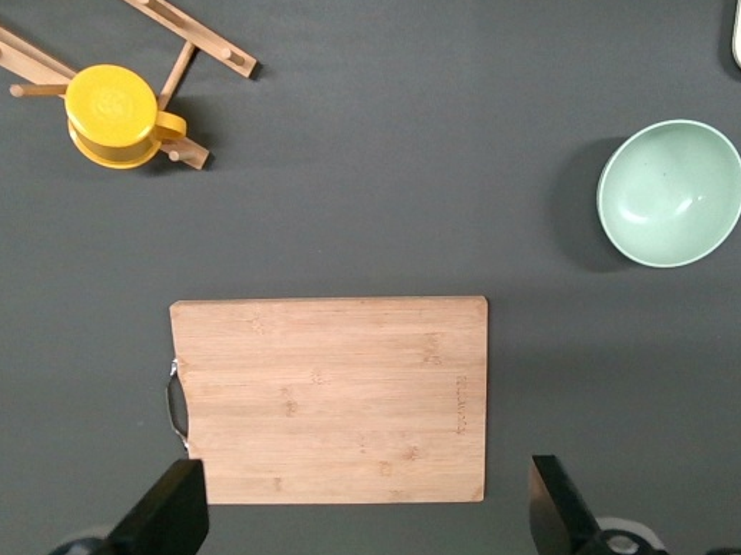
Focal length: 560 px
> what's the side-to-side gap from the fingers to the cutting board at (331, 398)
Left: 6.9 cm
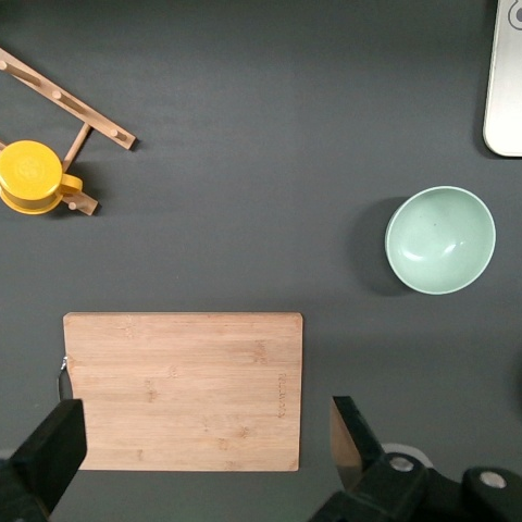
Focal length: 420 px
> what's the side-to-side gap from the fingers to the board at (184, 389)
Left: 6.3 cm
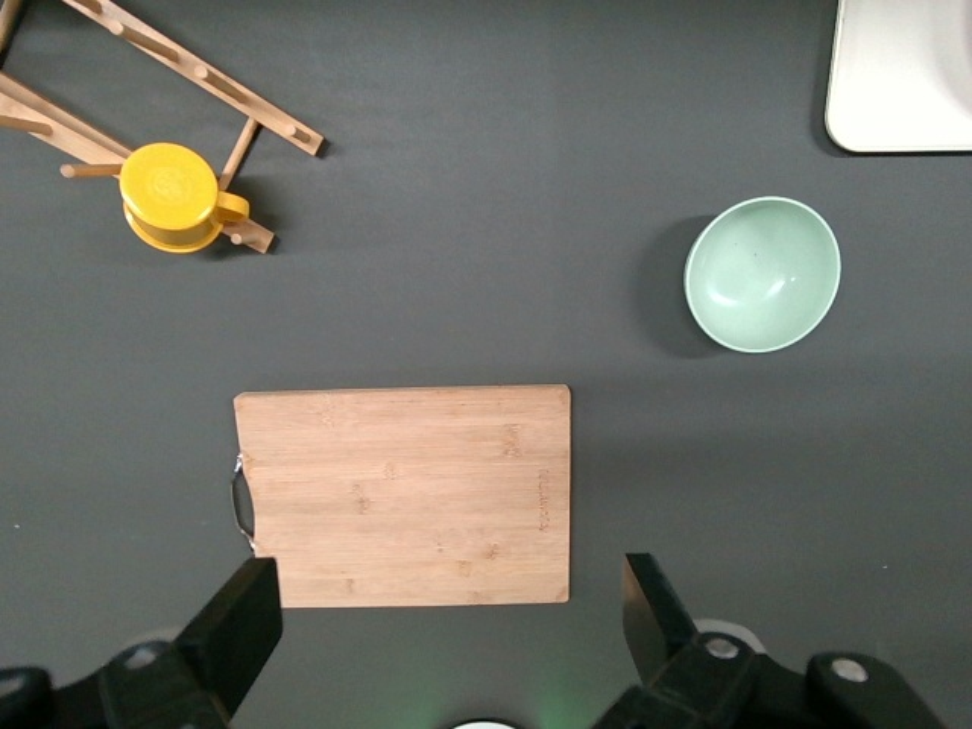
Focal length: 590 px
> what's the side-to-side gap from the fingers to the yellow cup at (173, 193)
Left: 23.0 cm
